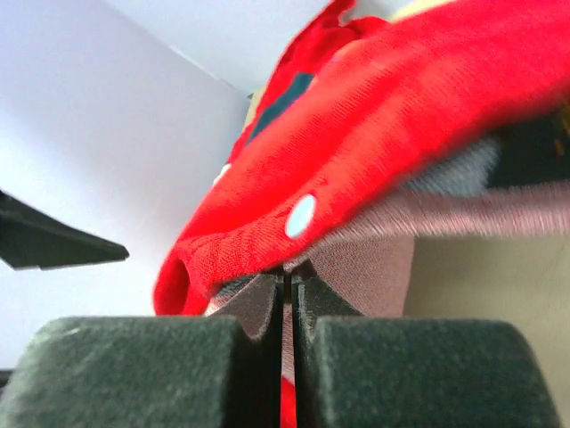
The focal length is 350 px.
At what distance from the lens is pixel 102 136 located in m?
0.663

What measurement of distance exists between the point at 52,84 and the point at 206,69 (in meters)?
0.319

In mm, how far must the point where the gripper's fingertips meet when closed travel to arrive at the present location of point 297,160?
42

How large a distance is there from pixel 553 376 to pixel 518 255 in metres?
0.097

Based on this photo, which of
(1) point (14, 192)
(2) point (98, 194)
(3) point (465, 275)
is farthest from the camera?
(2) point (98, 194)

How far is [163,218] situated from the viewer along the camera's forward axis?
2.392ft

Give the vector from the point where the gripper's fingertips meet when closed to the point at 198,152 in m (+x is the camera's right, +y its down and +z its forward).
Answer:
(-0.208, -0.164, 0.637)

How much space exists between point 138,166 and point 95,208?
0.382 feet

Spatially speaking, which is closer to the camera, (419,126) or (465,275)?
(419,126)

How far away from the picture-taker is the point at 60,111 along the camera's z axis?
2.032 ft

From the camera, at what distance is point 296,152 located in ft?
0.438

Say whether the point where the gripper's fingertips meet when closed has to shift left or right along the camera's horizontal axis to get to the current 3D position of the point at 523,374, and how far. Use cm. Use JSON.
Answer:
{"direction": "right", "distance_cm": 2.2}

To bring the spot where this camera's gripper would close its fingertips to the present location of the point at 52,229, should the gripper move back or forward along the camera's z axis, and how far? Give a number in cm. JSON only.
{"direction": "forward", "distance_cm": 6.6}

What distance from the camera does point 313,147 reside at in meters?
0.130

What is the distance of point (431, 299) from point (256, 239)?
286 mm

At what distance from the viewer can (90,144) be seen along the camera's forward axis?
0.648m

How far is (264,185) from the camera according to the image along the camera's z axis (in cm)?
13.7

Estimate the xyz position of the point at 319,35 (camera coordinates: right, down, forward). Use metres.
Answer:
(0.036, -0.230, 0.436)

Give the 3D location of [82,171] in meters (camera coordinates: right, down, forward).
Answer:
(-0.384, -0.087, 0.638)

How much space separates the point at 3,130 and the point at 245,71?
0.469 m

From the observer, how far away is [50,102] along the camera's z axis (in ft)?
2.005

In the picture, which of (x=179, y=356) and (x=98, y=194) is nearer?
(x=179, y=356)

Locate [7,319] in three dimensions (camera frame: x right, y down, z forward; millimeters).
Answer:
(-459, 163, 559)

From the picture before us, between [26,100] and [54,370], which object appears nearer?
[54,370]

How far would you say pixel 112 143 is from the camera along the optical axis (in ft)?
2.210

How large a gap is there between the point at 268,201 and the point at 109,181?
0.633 m

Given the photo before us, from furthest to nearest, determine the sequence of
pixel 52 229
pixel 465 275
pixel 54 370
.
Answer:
pixel 465 275 → pixel 52 229 → pixel 54 370
